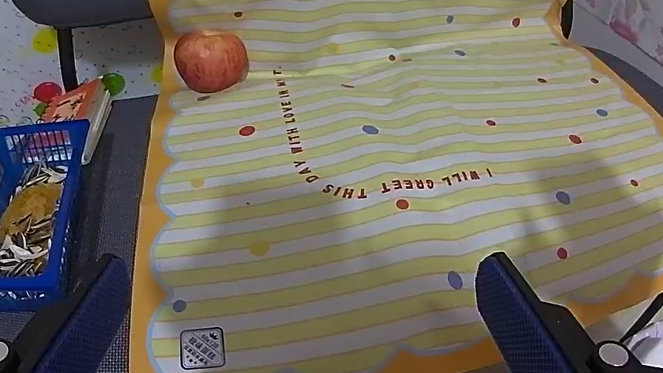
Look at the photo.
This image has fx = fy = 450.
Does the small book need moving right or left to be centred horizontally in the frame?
right
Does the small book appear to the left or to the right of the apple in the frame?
left
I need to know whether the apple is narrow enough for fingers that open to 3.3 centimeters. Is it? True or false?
false
